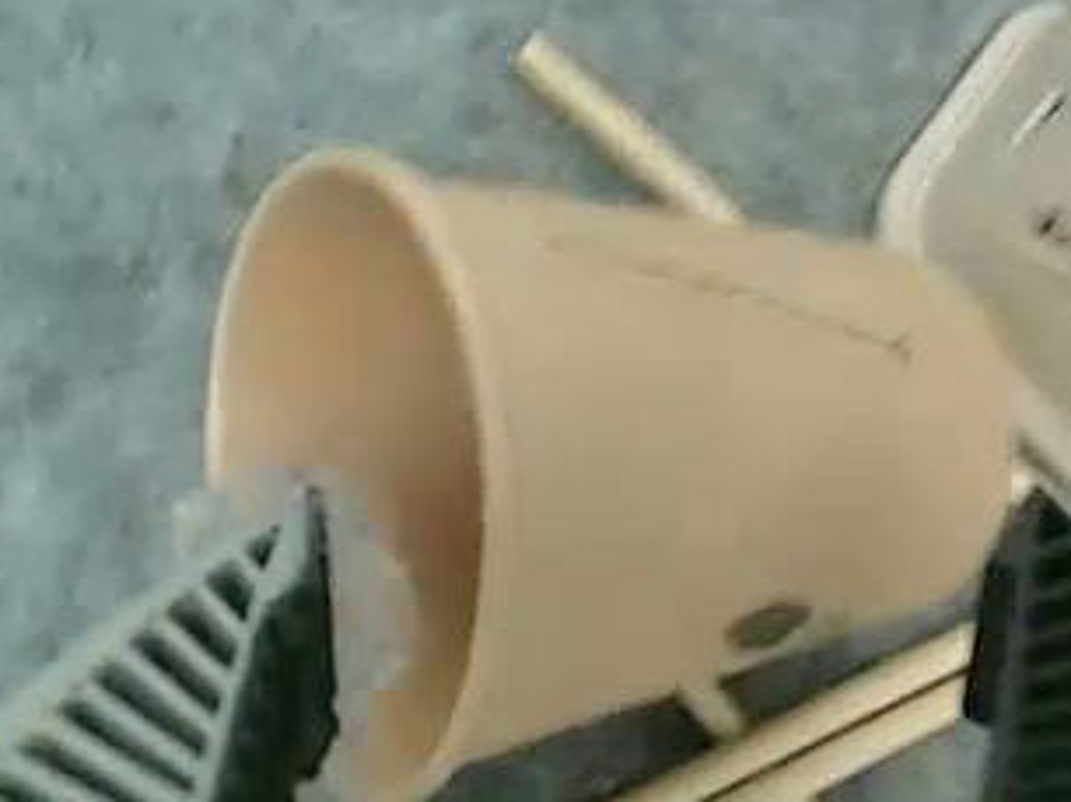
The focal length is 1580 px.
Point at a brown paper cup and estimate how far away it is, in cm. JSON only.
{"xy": [652, 450], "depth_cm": 15.7}
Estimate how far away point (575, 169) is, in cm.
23.7
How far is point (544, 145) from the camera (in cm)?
23.5
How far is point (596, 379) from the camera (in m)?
0.153
